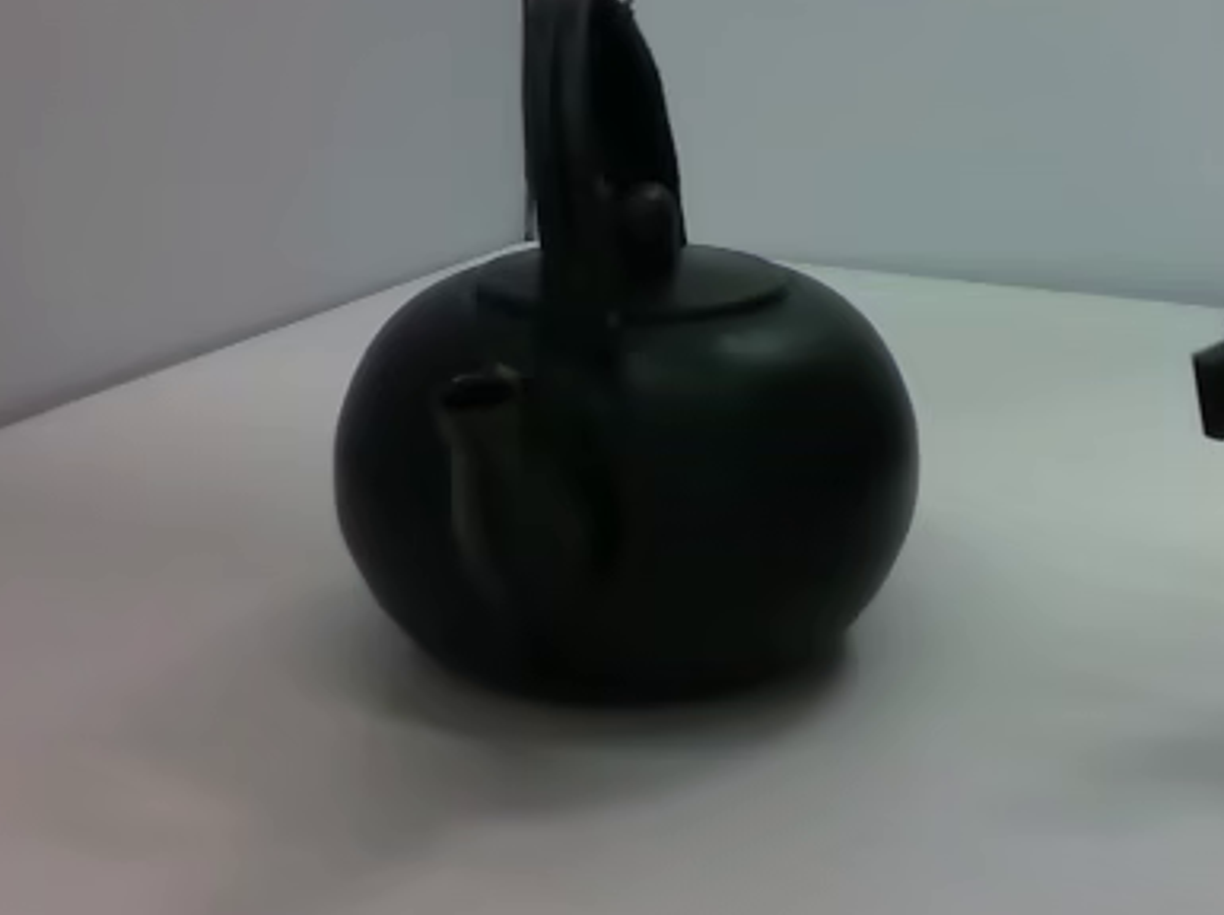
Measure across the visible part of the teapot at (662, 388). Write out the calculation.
True size ≈ 11.9 cm
Endpoints: (438, 284), (914, 505)
Apparent size = √((914 - 438)² + (505 - 284)²) = 525 px
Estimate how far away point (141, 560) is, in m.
0.508
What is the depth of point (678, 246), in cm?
44.1
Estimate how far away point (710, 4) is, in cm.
85.9
